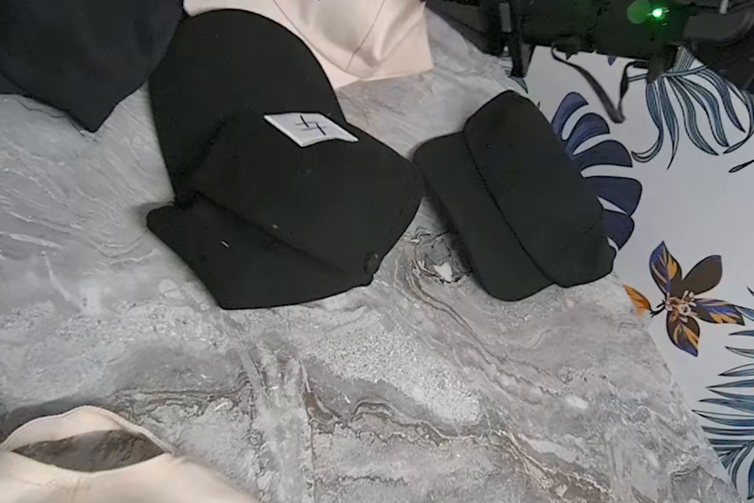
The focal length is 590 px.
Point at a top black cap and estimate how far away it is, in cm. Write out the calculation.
Location: (523, 210)
Edges: (471, 117), (561, 284)
Span in pixels = √((561 − 471)² + (284 − 117)²) = 190 px
Actual span ≈ 18.7 cm
Depth = focal length × actual span ÷ span in pixels = 590 × 18.7 ÷ 190 = 58.1 cm
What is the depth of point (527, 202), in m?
0.58
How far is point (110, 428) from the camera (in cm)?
31.7
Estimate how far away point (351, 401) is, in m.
0.42
